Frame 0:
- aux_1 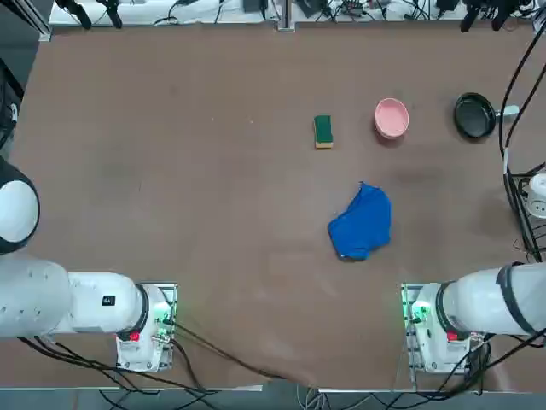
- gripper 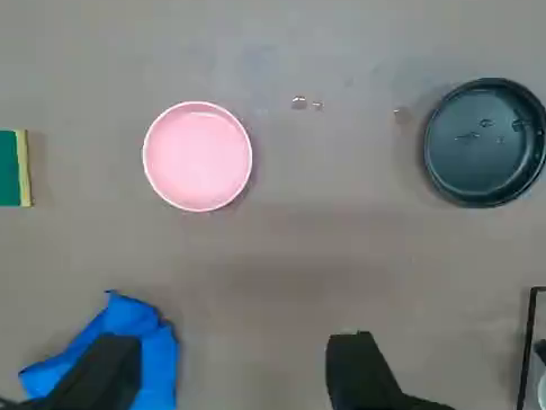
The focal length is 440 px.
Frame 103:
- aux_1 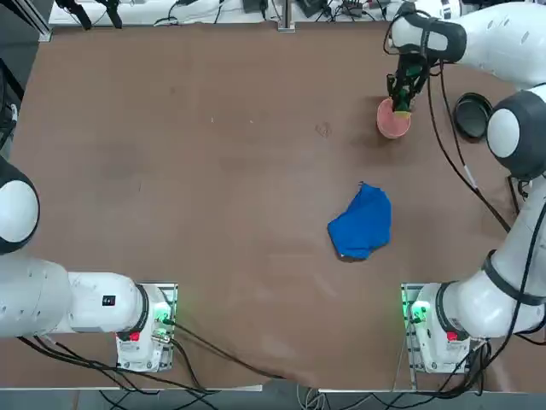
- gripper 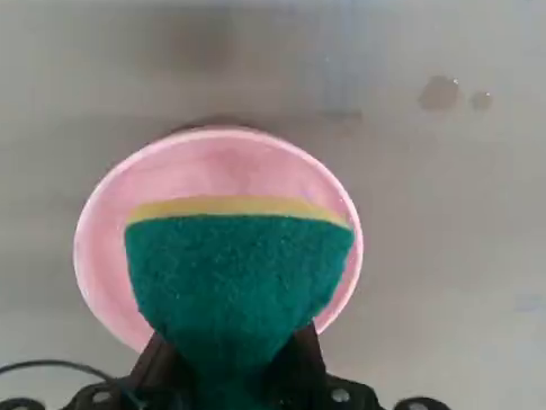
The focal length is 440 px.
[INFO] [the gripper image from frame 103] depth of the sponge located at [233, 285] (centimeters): 12.0
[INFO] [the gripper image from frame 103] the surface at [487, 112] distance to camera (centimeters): 24.3
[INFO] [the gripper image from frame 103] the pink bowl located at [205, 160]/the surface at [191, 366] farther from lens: pink bowl located at [205, 160]
